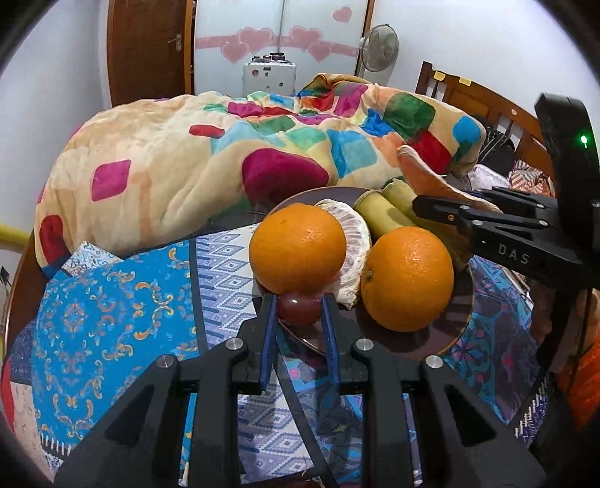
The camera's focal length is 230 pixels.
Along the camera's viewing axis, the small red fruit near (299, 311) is 12.0 cm out.
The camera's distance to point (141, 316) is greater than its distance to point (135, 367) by 2.9 cm.
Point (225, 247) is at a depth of 20.0 cm.
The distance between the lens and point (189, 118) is 51.2 cm.
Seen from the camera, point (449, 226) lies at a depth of 16.1 cm.
